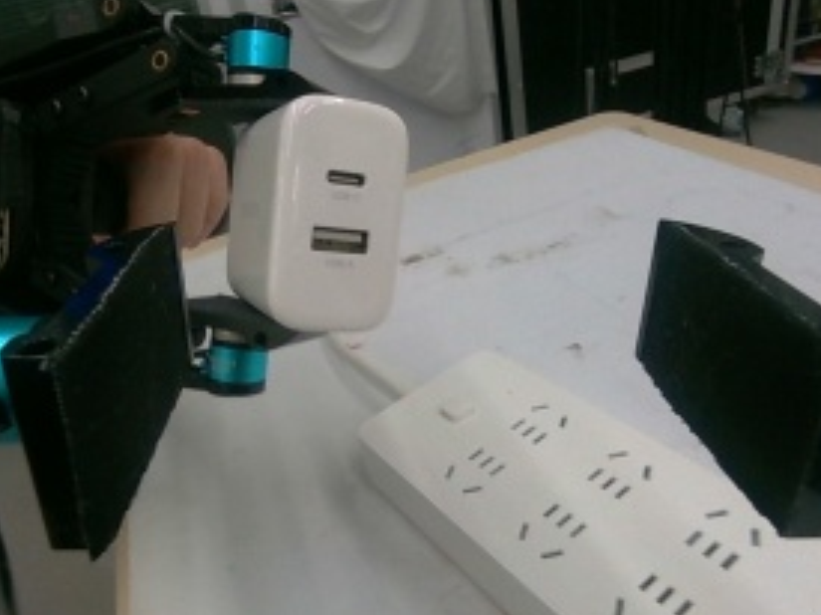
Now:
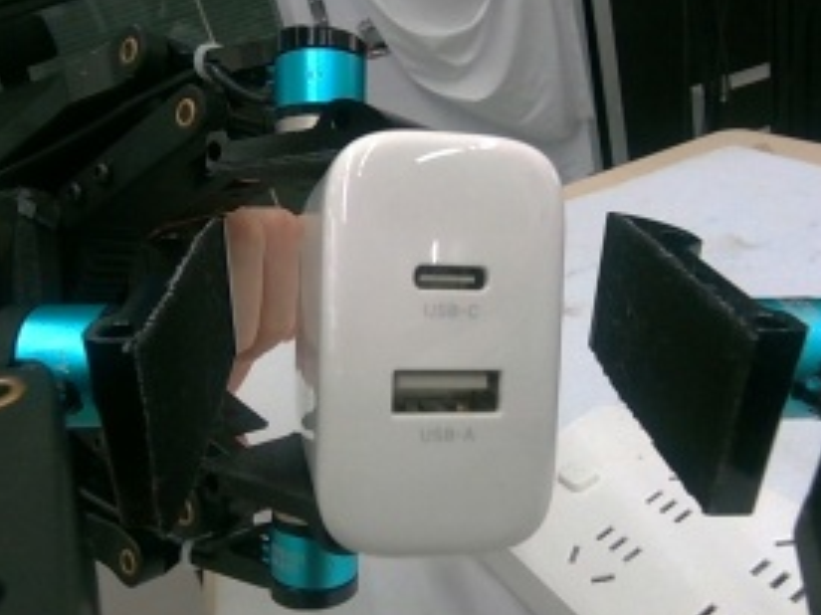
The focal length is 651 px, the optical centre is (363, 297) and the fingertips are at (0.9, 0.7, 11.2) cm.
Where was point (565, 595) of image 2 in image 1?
[440, 504]
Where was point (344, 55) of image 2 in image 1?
[277, 36]
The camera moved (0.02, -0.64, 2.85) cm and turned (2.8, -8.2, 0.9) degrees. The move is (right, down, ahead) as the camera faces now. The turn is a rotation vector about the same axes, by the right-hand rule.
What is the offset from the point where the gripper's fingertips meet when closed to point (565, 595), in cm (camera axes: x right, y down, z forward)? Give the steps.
In image 1: (440, 504)
Lens distortion: small
Corrected for the turn = (440, 504) rotated by (-2.8, 8.2, -0.9) degrees = (543, 544)
Parallax in y = 544 - 595 = -51 px
Pixels from centre = 544 - 297 = 247 px
Depth = (focal length · move down - pixels from centre · move ahead) / parallax = (651 · (-0.64) - 247 · 2.85) / (-51) = (-416.64 - 703.95) / (-51) = -1120.59 / (-51) = 22.0 cm
Right of the camera = (x - centre x) · depth / focal length = (565 - 363) · 22.0 / 651 = 6.8 cm
Down from the camera = (y - centre y) · depth / focal length = (595 - 297) · 22.0 / 651 = 10.1 cm
From the fingertips = (right, down, depth) - fingertips = (6.8, 10.1, 22.0) - (0.9, 0.7, 11.2) = (5.9, 9.4, 10.8) cm
If I closed now, would that point be between the fingertips? no
